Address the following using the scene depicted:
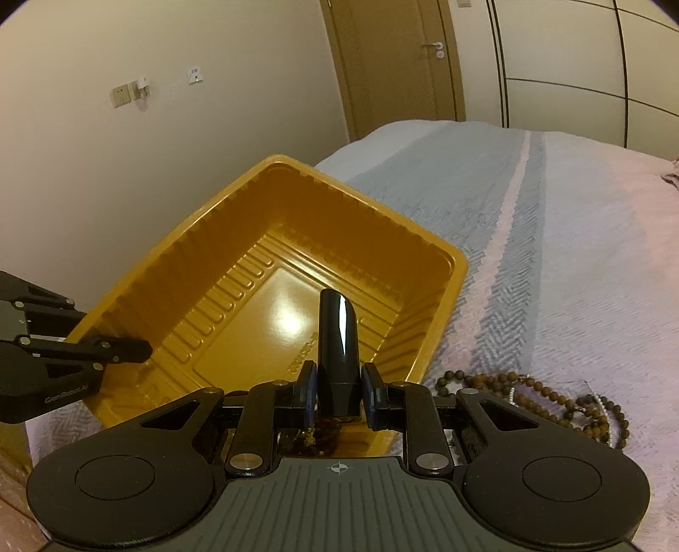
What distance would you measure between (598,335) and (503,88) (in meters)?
2.04

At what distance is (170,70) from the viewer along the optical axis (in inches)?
40.14

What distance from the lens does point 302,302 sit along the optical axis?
0.28 m

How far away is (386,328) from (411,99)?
2.15 m

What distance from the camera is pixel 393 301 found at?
30.7 centimetres

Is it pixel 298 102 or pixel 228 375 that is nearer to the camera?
pixel 228 375

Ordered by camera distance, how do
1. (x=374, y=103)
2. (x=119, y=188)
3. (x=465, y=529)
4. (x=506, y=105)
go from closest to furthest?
1. (x=465, y=529)
2. (x=119, y=188)
3. (x=506, y=105)
4. (x=374, y=103)

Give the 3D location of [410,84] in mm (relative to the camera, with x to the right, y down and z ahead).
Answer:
(506, -1429, 1799)

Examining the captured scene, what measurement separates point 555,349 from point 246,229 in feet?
0.98

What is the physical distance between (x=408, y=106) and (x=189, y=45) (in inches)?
58.86

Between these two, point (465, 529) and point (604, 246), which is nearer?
point (465, 529)

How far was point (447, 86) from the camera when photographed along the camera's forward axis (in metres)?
1.69

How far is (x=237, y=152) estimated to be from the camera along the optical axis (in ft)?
4.94

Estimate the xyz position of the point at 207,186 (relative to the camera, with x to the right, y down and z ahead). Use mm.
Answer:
(-636, -524, 1415)

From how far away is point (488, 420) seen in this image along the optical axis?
6.8cm

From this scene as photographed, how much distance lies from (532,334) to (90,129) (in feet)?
4.75

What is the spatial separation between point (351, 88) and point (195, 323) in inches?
93.04

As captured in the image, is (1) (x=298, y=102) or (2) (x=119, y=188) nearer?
(2) (x=119, y=188)

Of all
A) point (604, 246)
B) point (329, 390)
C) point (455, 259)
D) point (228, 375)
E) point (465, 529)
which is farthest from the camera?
point (604, 246)

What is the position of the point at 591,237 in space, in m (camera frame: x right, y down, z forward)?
(0.371, -0.079, 0.346)

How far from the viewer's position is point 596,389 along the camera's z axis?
0.599ft

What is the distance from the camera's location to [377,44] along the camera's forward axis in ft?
5.59

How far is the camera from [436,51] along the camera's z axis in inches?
61.29
